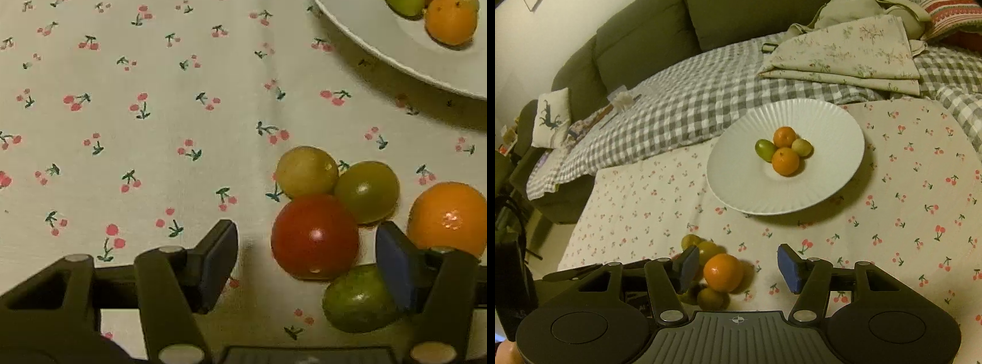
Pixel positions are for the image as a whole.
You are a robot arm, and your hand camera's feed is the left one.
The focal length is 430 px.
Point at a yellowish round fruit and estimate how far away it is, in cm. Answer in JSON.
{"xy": [307, 172], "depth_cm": 19.3}
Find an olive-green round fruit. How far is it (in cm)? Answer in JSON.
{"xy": [366, 191], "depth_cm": 19.1}
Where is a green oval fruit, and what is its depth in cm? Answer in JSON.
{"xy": [358, 299], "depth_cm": 15.8}
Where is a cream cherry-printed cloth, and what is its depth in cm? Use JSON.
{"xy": [83, 88], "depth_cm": 22.6}
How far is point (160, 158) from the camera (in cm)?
20.6
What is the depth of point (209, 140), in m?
0.215
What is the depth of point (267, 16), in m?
0.281
